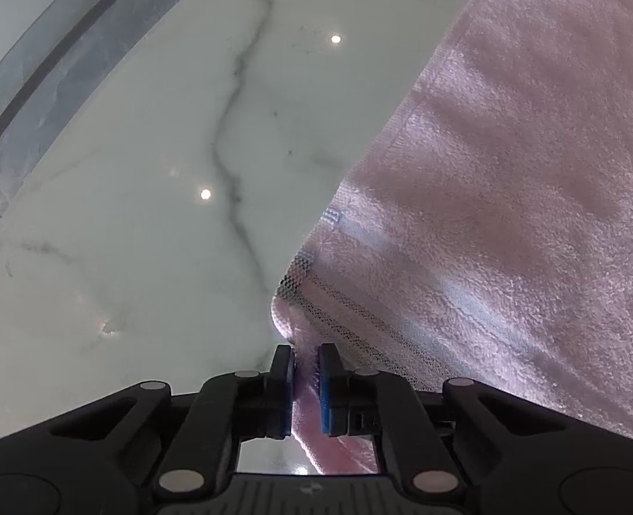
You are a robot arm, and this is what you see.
Give the 3D distance separating the surface at (213,100) and the surface at (164,225). -> 2.4 in
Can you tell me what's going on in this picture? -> A black two-fingered gripper is at the corner of a pink striped towel lying on a pale, marble-patterned surface.
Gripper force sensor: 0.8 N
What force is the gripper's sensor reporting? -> 0.8 N
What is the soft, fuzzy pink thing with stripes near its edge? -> It looks like a pink towel.
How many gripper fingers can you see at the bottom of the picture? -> Two fingers
How far from the camera would you say the white marble table @ (162,191) is? -> 6.9 in
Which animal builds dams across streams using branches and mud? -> The beaver
